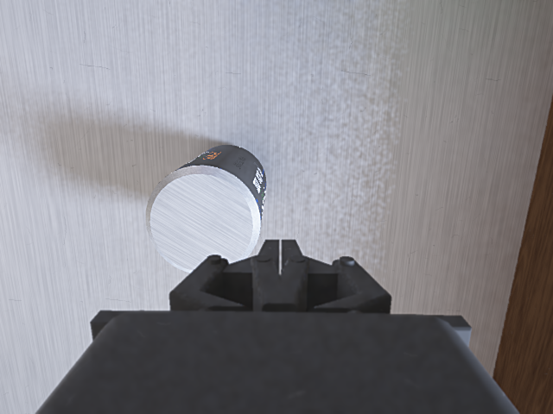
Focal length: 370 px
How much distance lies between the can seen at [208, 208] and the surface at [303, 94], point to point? 15.0 cm
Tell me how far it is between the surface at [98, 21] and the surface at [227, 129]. 13.1 cm
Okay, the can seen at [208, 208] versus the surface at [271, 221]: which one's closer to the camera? The can seen at [208, 208]
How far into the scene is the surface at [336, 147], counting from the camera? 31.6 cm
